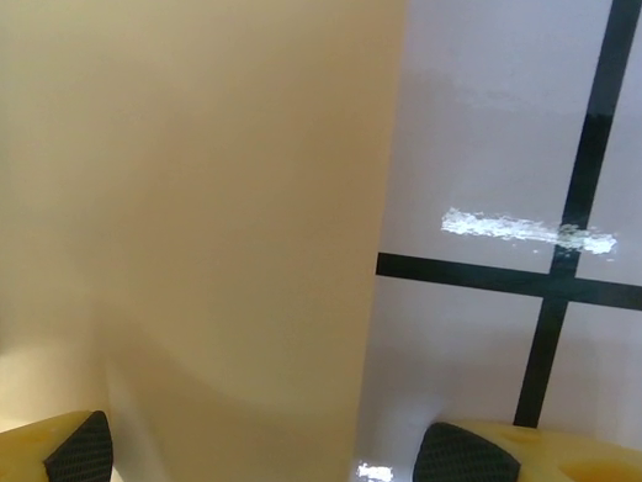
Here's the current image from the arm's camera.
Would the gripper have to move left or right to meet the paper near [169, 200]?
left

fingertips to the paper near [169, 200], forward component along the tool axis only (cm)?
0.6 cm

